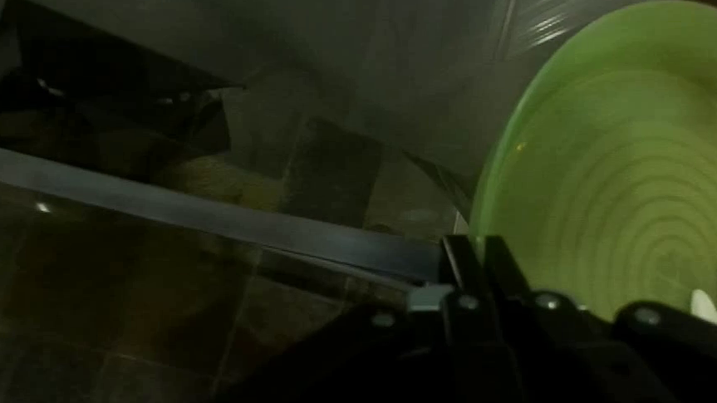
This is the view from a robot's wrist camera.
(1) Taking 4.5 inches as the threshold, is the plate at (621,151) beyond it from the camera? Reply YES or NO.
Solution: YES
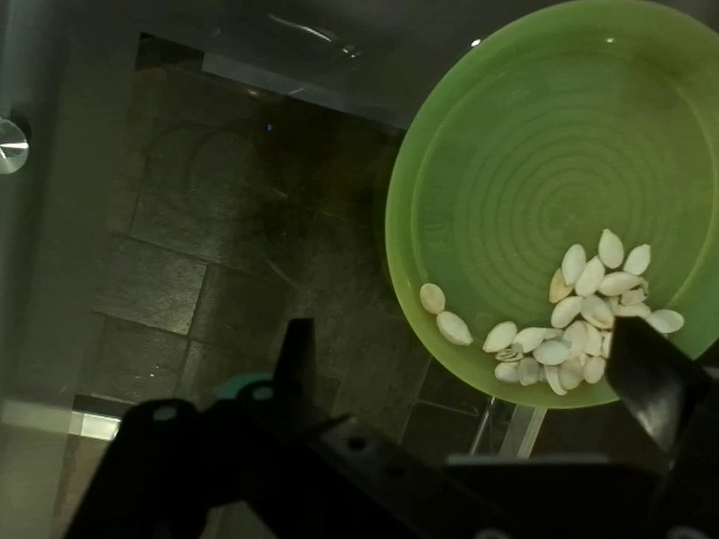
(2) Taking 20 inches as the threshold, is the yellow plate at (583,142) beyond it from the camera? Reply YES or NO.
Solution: NO
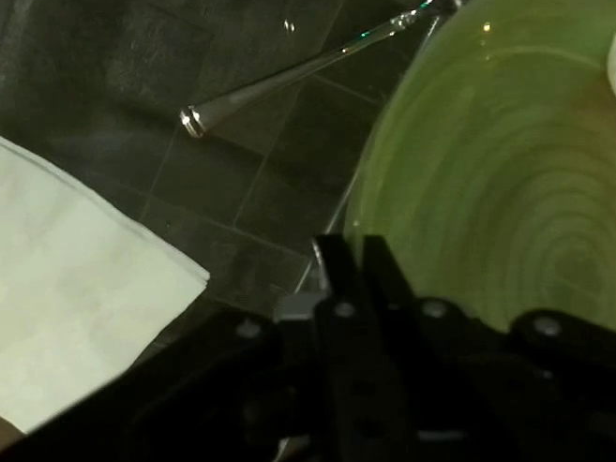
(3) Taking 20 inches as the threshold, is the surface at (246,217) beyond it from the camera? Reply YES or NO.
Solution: YES
